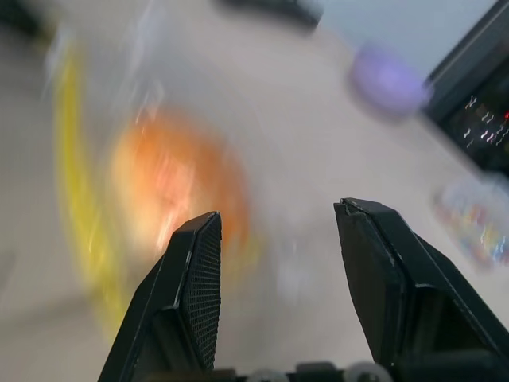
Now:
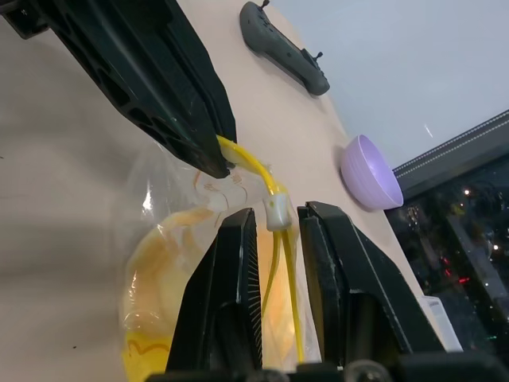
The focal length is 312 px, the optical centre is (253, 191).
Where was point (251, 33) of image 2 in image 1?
out of view
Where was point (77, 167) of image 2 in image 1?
[80, 125]
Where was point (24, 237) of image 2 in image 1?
[49, 177]
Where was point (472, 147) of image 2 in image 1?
out of view
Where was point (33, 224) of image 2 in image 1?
[54, 168]
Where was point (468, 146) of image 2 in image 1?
out of view
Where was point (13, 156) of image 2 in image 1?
[28, 126]
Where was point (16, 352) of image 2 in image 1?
[61, 249]
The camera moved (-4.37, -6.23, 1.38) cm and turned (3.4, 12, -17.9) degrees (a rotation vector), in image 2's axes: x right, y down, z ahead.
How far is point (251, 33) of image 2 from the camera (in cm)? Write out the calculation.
Same point in image 1: out of view, so can't triangulate
Depth: about 44.6 cm
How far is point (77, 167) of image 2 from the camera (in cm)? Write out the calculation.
Same point in image 1: (80, 125)
Lens distortion: small
With the camera's turn undone = (80, 125) rotated by (-3.4, -12, 17.9) degrees = (19, 69)
Disparity in y = 69 - 167 = -98 px
Pixels from centre = 69 - 191 = -122 px
Depth = (focal length * move down - pixels from centre * move ahead) / disparity = (312 * (-6.23) - (-122) * 1.38) / (-98) = (-1943.76 - (-168.36)) / (-98) = -1775.4 / (-98) = 18.1 cm
